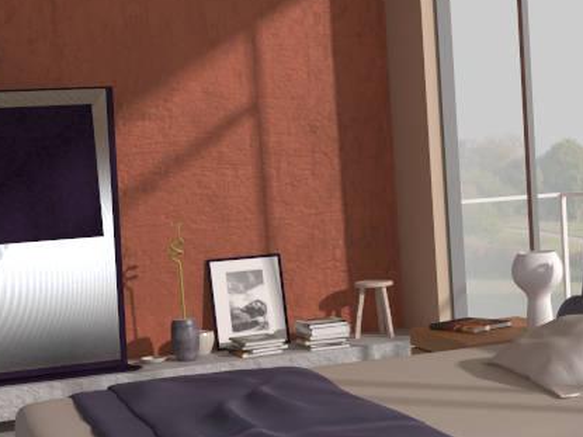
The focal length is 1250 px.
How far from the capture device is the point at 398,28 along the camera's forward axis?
7.73m

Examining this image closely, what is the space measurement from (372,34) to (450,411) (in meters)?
4.52

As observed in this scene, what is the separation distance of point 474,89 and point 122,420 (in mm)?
21221

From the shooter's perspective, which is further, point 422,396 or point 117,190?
point 117,190

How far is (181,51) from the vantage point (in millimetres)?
7549

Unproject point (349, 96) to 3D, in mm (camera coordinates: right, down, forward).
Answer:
(365, -764, 7856)

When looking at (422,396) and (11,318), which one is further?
(11,318)

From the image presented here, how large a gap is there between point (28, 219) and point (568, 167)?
1830 centimetres

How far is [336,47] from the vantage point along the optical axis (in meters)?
7.83

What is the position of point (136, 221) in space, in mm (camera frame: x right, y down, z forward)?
(-911, 20, 7488)

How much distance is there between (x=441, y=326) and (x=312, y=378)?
1318 millimetres

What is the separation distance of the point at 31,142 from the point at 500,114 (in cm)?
1833

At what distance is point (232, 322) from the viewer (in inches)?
298

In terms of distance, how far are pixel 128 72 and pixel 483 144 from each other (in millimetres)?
17675

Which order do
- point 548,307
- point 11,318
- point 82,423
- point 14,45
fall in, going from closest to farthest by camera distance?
point 82,423 → point 548,307 → point 11,318 → point 14,45

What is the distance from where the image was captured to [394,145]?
794 cm

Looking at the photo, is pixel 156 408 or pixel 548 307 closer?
pixel 156 408

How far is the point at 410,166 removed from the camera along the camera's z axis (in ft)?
25.2

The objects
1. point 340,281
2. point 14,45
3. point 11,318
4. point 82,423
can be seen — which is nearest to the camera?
point 82,423

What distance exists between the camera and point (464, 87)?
80.6ft

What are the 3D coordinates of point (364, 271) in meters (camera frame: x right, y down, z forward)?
(0.47, 0.34, 7.91)

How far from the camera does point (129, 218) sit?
294 inches

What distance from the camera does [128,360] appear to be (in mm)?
7422
